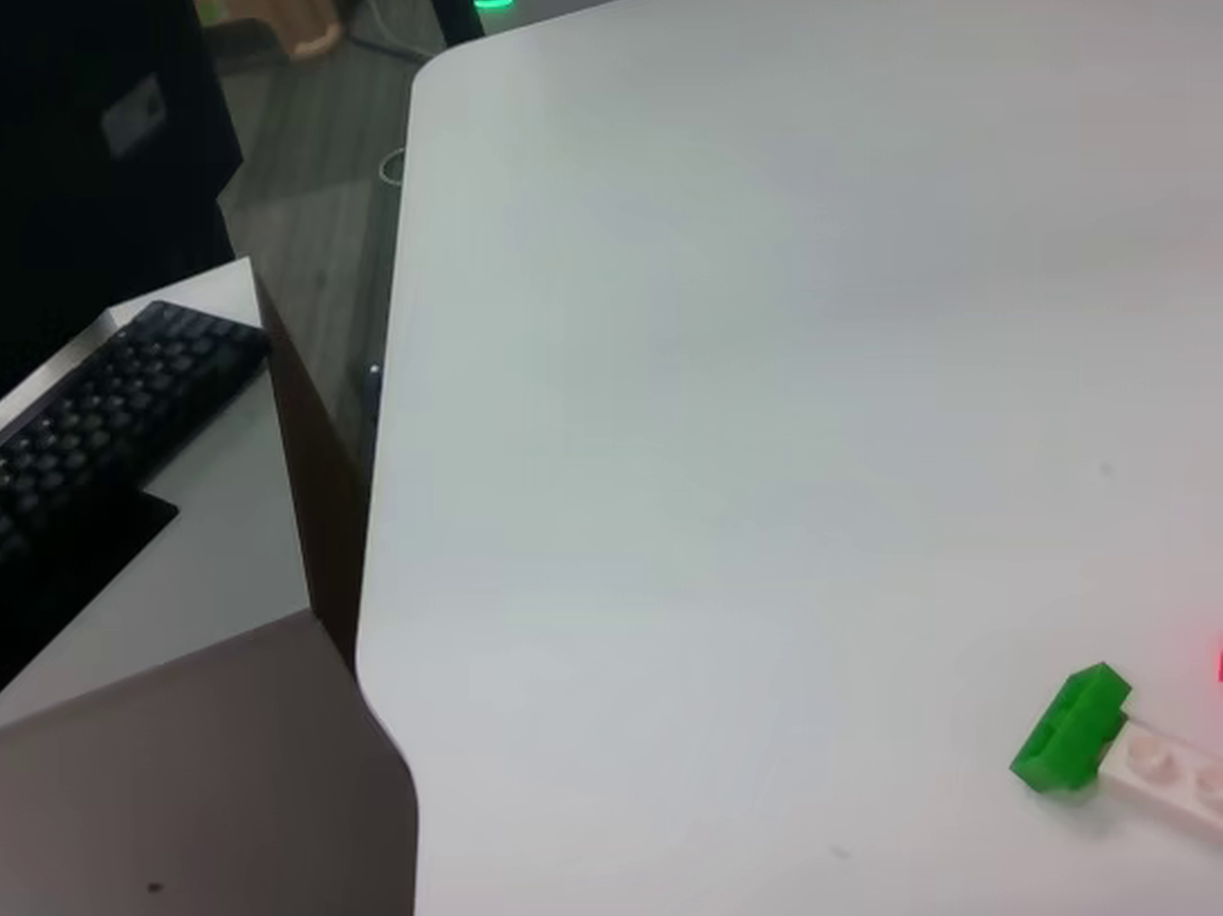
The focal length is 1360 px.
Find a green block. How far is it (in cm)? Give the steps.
Location: (1080, 724)
Edge pixels: (1039, 792), (1115, 672)
Apparent span = √((1115 − 1039)² + (792 − 672)²) = 142 px
Real span ≈ 3.4 cm
Depth = focal length × real span ÷ apparent span = 1360 × 3.4 ÷ 142 = 32.6 cm
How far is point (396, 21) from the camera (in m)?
2.376
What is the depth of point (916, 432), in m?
0.421
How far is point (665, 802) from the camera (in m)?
0.357
